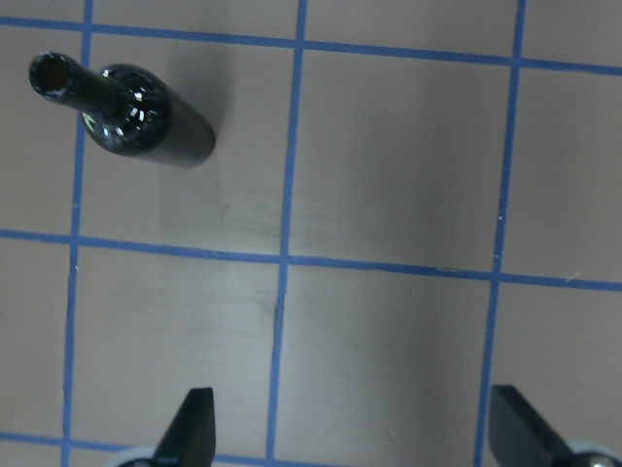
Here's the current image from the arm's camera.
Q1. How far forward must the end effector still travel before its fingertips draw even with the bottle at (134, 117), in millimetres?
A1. ~184 mm

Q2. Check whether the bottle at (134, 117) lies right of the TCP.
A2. No

